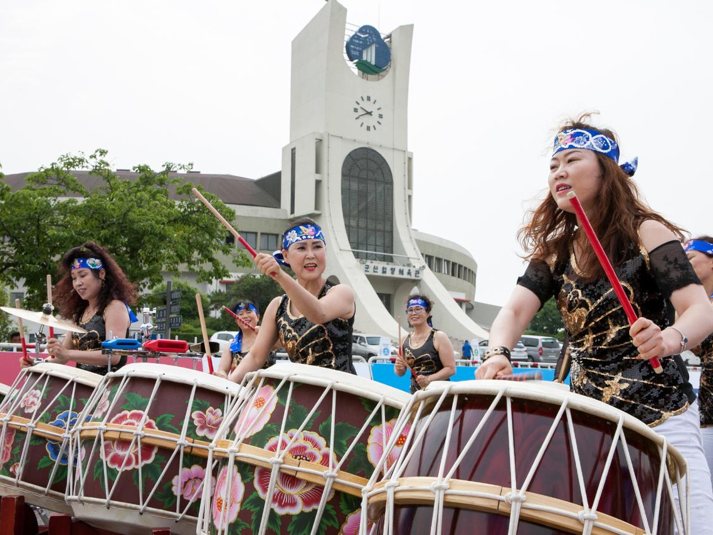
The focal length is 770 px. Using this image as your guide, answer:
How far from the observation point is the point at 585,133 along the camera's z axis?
2881 millimetres

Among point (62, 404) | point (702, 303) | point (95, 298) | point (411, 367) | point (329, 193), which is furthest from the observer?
point (329, 193)

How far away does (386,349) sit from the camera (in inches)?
1126

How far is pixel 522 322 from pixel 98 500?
90.0 inches

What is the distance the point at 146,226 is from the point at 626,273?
18.9m

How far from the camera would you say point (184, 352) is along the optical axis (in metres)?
4.68

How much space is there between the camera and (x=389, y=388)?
3058 millimetres

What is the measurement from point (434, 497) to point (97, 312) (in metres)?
4.23

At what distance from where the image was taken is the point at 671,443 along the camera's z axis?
252cm

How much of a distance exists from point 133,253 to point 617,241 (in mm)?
19549

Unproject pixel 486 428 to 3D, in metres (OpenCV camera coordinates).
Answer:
(0.37, 0.45, 2.18)

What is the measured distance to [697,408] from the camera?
2.62 meters

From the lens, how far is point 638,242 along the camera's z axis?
2.69 metres

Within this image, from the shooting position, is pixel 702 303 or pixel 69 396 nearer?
pixel 702 303

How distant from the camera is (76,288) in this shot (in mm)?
5762

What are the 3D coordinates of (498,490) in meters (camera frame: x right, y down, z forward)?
(0.38, 0.59, 2.06)

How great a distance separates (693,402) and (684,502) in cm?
41

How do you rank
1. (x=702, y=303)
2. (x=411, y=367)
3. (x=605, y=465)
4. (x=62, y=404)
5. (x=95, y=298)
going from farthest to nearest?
(x=411, y=367) > (x=95, y=298) > (x=62, y=404) > (x=702, y=303) > (x=605, y=465)

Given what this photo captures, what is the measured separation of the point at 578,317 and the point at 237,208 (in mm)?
63152

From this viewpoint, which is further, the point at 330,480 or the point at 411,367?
the point at 411,367

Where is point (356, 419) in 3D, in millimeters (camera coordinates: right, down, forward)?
(0, 589, 2998)

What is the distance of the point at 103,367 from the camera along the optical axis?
557 centimetres

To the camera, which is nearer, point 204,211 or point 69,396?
point 69,396
